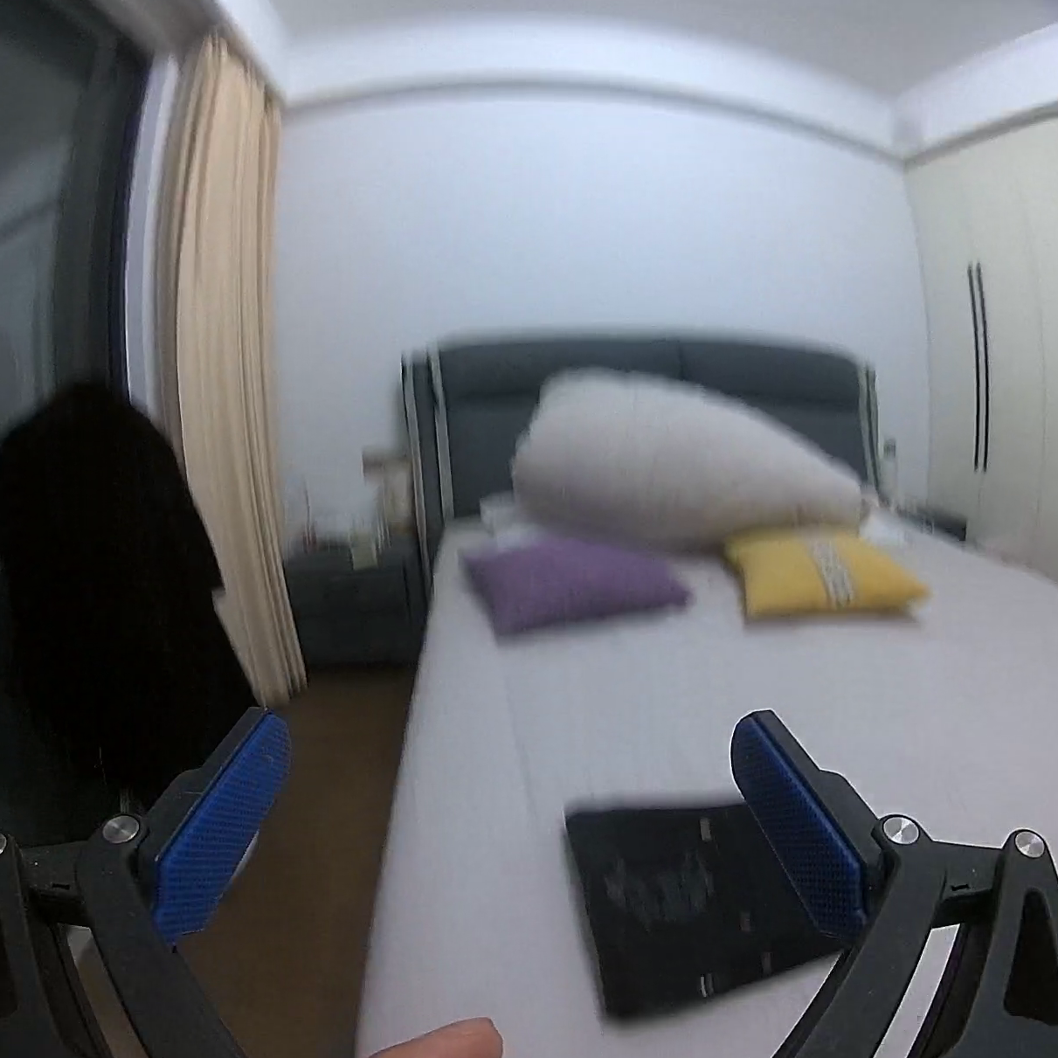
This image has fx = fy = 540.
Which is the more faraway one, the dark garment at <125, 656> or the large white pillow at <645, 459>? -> The large white pillow.
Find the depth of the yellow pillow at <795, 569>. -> 1.085 m.
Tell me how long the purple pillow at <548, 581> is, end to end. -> 0.440 m.
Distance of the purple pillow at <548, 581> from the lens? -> 1.136 m.
